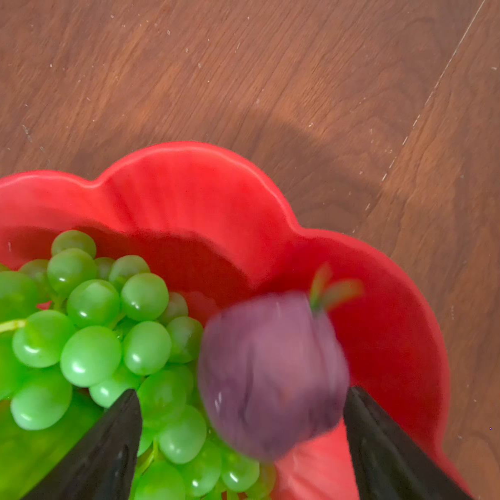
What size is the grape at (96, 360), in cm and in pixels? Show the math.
True size ≈ 1.9 cm
Opposite edges: (69, 339), (112, 373)
Size in the image = √((112 - 69)² + (373 - 339)²) = 55 px
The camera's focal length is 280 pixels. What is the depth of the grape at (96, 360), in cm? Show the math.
Distance from the camera = focal length × true size / size in the image = 280 × 1.9 / 55 = 9.7 cm
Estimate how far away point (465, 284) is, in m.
0.153
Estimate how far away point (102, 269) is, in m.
0.132
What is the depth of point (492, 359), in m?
0.147
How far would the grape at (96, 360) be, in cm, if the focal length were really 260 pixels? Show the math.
Distance from the camera = focal length × true size / size in the image = 260 × 1.9 / 55 = 9.0 cm
